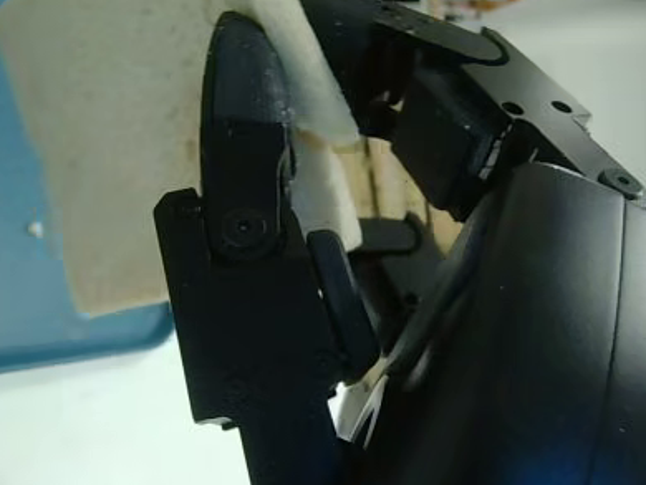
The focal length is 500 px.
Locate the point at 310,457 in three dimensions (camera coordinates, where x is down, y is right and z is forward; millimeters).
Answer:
(31, -2, 70)

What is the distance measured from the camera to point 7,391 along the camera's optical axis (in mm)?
248

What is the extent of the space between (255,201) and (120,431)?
0.29 meters

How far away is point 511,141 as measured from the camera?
3.72 inches

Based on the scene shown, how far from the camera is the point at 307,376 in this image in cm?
7.4

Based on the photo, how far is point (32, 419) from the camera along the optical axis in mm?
259

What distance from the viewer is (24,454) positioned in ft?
0.84

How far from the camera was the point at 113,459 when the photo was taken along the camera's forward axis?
0.31 m

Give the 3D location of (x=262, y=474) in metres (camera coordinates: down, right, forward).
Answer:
(0.033, -0.009, 0.069)

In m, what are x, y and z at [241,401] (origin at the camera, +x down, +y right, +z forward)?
(0.023, -0.012, 0.072)

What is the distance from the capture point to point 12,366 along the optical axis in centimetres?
25.0

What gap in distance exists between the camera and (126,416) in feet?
1.04

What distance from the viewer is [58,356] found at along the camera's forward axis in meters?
0.27
